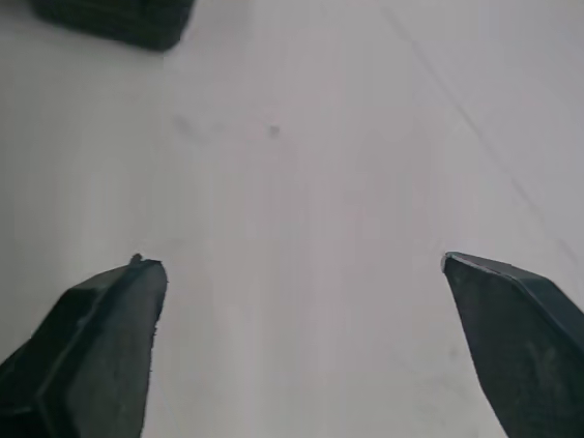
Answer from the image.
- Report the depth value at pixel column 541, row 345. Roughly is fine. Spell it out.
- seven centimetres
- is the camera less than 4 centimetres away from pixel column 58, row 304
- no
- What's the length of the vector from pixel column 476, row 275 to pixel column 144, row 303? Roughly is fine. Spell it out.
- seven centimetres
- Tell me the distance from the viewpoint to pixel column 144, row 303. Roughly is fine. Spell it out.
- nine centimetres
